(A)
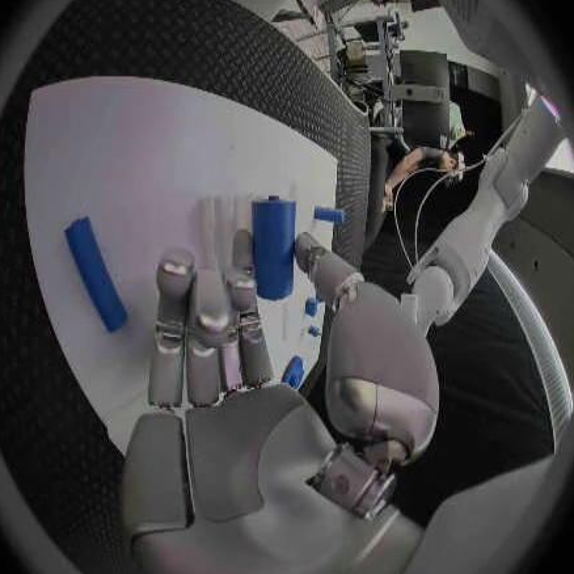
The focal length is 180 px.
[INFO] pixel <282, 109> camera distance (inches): 6.0
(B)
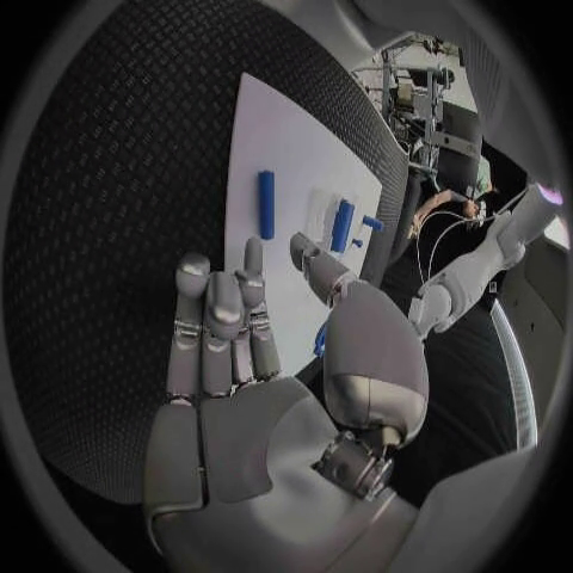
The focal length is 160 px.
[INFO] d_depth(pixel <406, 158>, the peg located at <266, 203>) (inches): 11.6
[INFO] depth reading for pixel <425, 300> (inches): 12.0
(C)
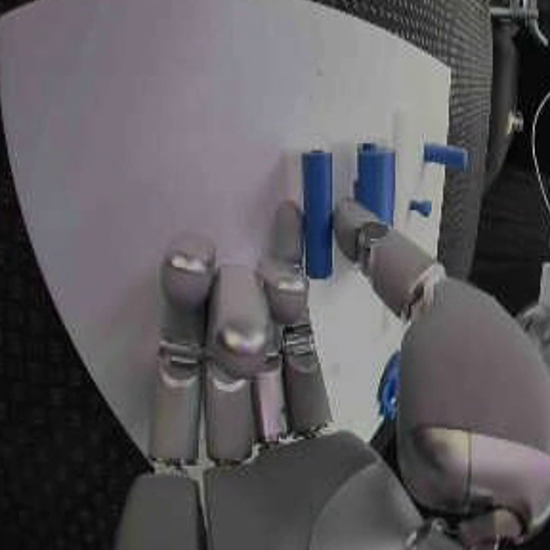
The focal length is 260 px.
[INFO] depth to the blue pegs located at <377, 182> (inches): 5.2
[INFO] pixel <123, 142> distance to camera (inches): 3.1
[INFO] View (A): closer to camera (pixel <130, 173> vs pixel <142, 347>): pixel <130, 173>
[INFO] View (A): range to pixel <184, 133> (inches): 3.3
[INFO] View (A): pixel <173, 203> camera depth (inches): 3.6
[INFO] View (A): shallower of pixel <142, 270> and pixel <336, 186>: pixel <142, 270>
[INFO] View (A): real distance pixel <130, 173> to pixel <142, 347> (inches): 3.5
